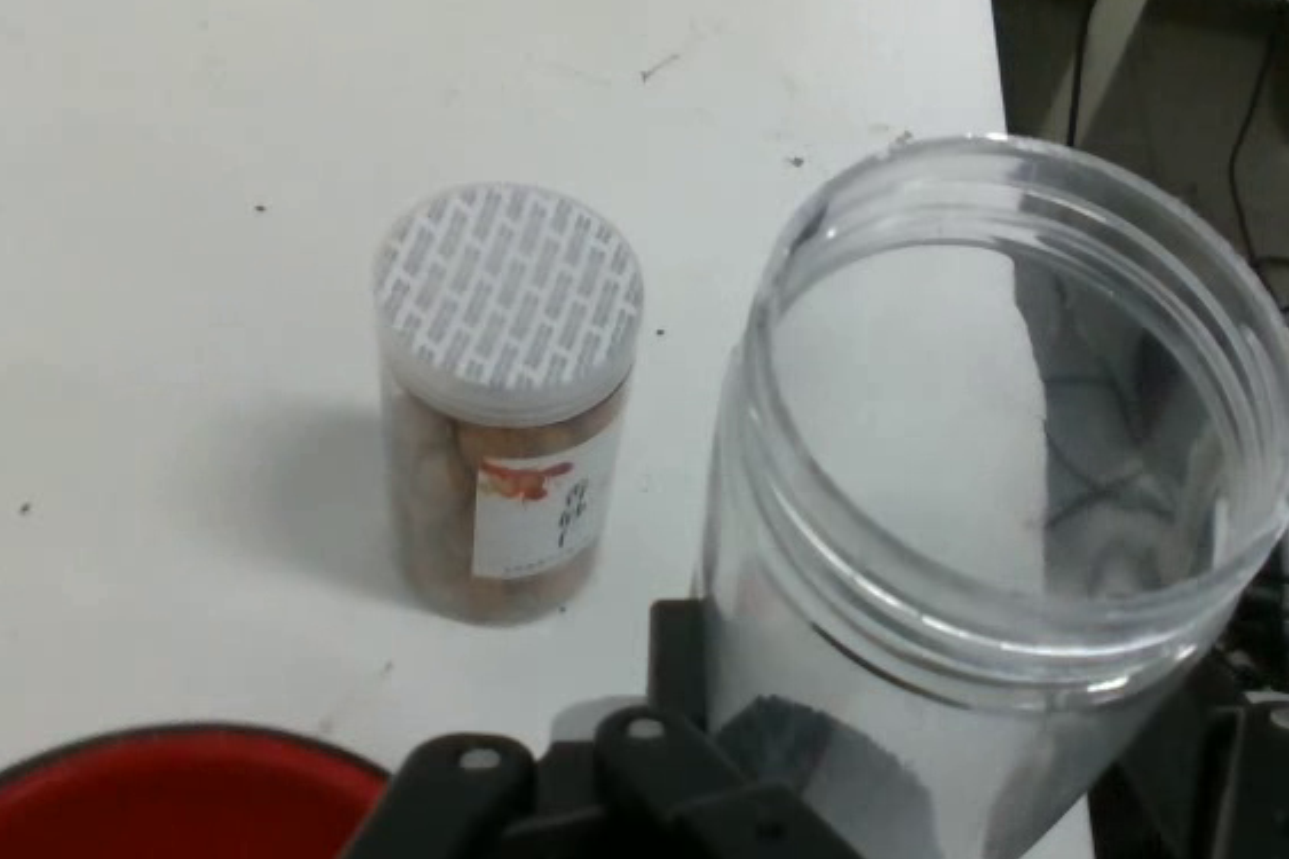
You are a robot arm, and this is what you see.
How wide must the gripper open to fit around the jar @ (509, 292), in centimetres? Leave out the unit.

5.9

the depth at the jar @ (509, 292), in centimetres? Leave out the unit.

32.9

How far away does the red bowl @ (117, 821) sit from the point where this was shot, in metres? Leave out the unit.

0.326

